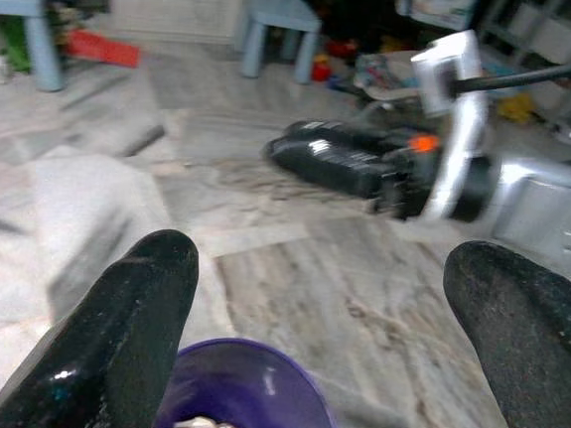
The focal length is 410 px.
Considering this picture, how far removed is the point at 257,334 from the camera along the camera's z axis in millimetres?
949

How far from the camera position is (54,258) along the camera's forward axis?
939 mm

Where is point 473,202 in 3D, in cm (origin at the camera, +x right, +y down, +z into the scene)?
(11.3, -0.7, 23.9)

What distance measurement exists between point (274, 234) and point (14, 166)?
72.9 centimetres

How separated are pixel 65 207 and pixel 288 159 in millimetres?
966

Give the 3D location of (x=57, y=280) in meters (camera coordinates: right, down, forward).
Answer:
(-0.516, 0.151, 0.907)

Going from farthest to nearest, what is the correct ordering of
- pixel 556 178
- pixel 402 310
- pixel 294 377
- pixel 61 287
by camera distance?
pixel 402 310
pixel 61 287
pixel 294 377
pixel 556 178

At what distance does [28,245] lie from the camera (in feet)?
3.096

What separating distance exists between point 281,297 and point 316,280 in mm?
124

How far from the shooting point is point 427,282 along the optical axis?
1228mm

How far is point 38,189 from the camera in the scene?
1057 millimetres

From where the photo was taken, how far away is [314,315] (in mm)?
1025

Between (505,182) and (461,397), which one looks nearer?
(505,182)

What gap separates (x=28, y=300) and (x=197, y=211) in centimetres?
46.3

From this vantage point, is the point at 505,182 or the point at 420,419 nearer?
the point at 505,182

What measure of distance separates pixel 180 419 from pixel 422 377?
605 millimetres

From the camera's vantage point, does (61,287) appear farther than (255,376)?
Yes

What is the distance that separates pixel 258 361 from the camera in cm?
63.3

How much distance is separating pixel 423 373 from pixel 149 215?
2.710 ft

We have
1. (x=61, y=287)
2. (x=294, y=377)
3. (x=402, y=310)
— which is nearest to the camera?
(x=294, y=377)

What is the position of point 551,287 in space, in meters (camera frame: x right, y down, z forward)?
(0.050, 0.014, 0.073)

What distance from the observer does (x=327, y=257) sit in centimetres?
118.1

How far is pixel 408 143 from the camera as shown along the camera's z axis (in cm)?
23.0
